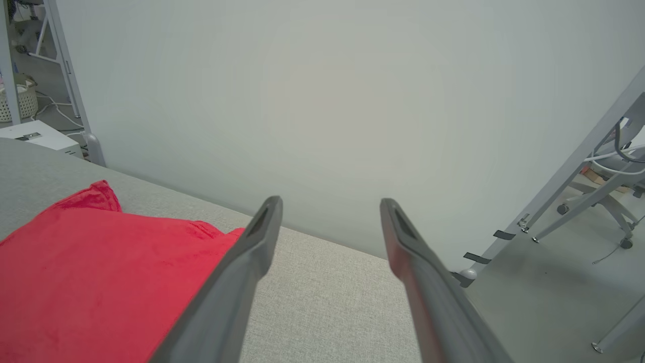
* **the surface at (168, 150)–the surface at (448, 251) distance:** 82 cm
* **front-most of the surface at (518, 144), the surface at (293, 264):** the surface at (293, 264)
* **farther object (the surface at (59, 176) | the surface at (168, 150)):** the surface at (168, 150)
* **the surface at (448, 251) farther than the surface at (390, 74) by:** 18 cm
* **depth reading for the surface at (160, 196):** 46 cm
